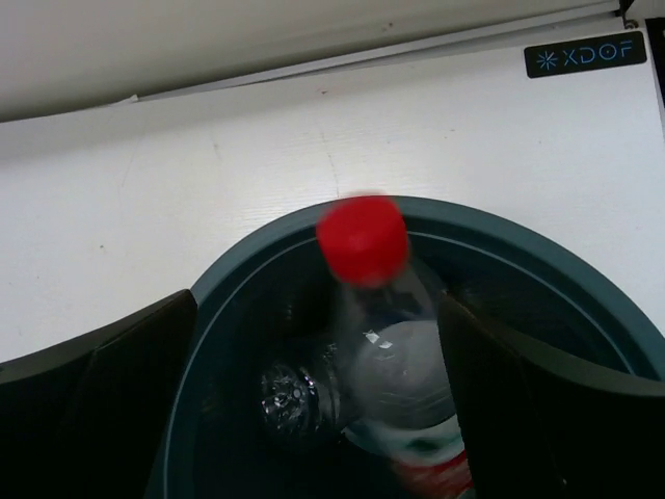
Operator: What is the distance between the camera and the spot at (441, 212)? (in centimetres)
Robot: 16.1 centimeters
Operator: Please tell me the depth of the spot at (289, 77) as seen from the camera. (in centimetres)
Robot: 45.7 centimeters
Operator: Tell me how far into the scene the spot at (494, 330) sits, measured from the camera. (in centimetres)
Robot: 10.6 centimeters
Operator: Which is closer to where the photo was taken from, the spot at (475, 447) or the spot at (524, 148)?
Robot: the spot at (475, 447)
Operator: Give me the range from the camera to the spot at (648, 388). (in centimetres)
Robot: 6.8 centimeters
